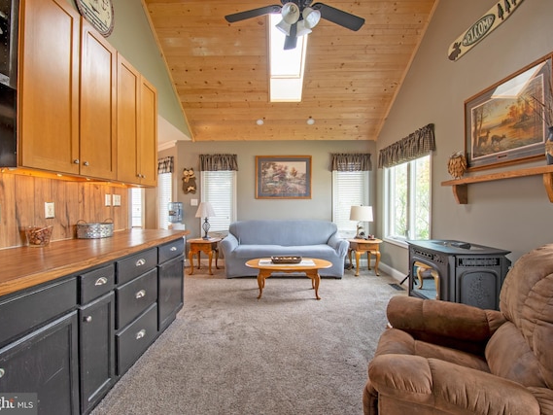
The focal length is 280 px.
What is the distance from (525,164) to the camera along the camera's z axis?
85.3 inches

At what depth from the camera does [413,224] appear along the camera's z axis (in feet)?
13.8

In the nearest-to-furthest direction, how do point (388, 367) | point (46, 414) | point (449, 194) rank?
point (388, 367), point (46, 414), point (449, 194)

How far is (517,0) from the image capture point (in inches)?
87.6

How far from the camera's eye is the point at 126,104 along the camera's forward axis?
2.55m

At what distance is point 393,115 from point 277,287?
3430 millimetres

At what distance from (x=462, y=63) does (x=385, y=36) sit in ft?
4.36

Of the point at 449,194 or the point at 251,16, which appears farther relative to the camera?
the point at 449,194

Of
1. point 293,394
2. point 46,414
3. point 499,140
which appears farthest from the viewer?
point 499,140

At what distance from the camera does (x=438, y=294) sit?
2.31 meters

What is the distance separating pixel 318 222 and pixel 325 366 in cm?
344

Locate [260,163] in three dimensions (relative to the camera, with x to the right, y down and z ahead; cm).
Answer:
(-31, -88, 564)

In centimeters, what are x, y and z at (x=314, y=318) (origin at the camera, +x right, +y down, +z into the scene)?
(41, 119, 301)

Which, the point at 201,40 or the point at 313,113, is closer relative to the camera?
the point at 201,40

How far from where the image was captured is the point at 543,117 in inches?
78.0

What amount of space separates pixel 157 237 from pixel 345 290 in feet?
8.85

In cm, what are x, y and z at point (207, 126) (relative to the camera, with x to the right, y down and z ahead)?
(-130, -153, 532)

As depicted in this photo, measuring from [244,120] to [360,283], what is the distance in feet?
11.4

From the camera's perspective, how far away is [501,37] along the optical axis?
2.42m

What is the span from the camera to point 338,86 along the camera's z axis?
4550 millimetres

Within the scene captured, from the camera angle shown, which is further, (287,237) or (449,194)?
(287,237)

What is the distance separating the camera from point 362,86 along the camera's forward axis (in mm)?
4521

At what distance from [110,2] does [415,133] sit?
3843mm
